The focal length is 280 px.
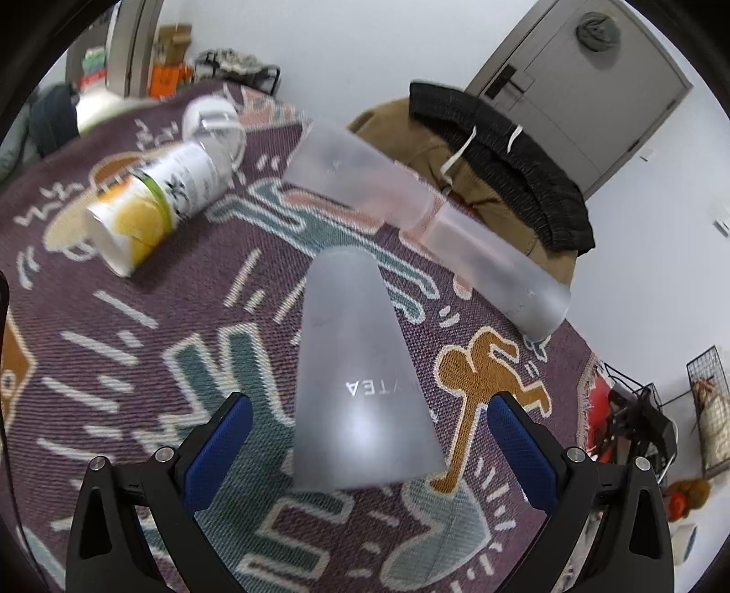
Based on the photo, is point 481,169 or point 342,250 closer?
point 342,250

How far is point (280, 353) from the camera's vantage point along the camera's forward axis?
0.619ft

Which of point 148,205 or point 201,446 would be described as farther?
point 148,205

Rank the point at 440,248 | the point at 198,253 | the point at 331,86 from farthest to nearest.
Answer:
the point at 331,86 > the point at 440,248 > the point at 198,253

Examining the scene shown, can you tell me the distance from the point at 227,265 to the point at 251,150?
0.180 meters

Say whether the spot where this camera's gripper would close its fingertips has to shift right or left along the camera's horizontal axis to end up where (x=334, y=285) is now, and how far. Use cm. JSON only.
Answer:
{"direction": "left", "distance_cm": 2.3}

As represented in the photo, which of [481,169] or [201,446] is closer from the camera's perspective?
[201,446]

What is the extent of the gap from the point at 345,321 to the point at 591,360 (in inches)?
16.99

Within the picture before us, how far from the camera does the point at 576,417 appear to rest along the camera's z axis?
305 mm

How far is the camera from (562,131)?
0.966 metres

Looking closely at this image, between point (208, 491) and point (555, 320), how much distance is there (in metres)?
0.331

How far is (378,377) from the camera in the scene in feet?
0.427

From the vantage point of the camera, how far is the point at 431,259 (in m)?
0.315

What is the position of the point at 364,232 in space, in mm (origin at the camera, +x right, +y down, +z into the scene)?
(-5, -85, 287)

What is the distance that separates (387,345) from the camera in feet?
0.485

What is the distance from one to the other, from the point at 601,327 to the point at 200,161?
1160 millimetres

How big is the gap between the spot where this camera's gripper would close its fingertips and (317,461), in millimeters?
42

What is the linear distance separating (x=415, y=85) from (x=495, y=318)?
47.9 centimetres

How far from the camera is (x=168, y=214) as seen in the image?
155 mm

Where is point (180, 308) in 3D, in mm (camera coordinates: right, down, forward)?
(-135, -4, 168)

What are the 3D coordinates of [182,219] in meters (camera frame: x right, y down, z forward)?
(-0.147, -0.074, 0.177)

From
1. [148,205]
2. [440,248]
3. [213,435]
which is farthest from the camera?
[440,248]

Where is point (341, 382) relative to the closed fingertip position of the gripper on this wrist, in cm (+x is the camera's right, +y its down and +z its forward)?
(-1.4, -0.4, 0.0)

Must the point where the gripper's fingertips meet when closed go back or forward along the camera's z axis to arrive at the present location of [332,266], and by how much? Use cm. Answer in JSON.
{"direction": "forward", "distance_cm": 5.6}

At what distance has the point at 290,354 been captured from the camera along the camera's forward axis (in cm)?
19.2

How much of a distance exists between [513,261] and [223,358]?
297 millimetres

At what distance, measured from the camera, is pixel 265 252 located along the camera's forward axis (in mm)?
223
